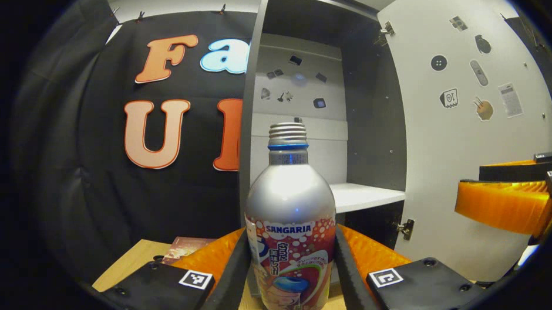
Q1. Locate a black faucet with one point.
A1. The camera can't see the black faucet from here.

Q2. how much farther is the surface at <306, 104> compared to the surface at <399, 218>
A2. 0.252m

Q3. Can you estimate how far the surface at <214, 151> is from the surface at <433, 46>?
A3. 0.774m

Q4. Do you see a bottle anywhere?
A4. yes

